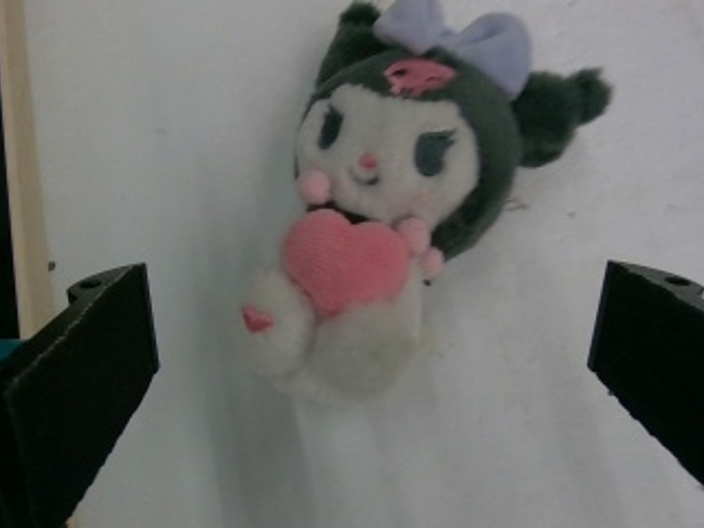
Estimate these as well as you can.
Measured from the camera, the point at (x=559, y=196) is 17.8cm away.
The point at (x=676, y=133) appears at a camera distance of 18.9cm.
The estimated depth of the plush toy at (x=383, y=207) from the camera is 11.9cm.
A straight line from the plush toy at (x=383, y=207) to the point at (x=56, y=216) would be 11.6cm long.
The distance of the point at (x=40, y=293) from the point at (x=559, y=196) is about 18.2cm.
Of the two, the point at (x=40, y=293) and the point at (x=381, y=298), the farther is the point at (x=40, y=293).
